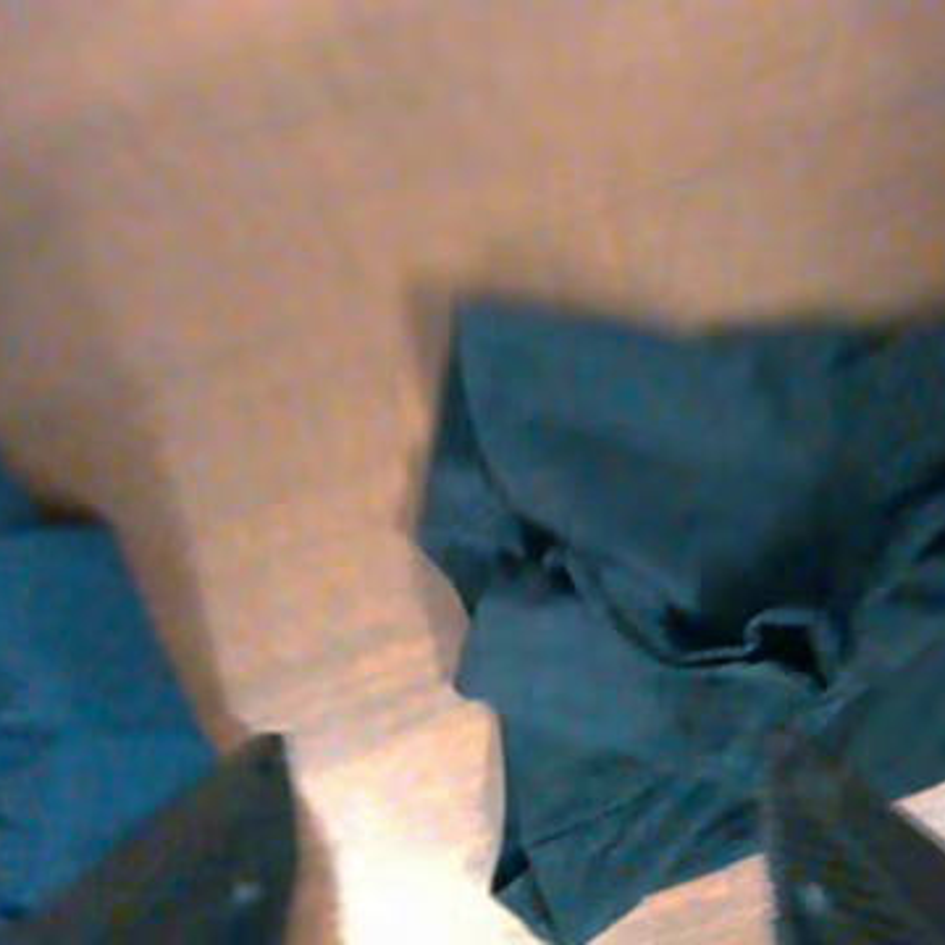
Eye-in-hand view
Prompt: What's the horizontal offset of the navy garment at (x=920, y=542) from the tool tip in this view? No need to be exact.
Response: Looks like 14 centimeters to the right.

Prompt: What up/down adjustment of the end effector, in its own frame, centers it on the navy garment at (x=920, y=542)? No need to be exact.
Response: It's 8 centimeters down.

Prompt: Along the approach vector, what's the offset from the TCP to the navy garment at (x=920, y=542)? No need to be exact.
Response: 19 centimeters from the fingertips.

